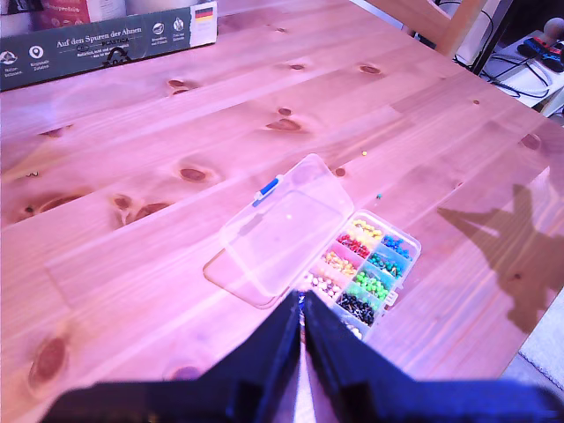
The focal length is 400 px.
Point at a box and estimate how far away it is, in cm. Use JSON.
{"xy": [300, 219], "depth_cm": 36.3}
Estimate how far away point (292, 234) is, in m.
0.349
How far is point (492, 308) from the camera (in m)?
0.335
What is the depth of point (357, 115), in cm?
49.0
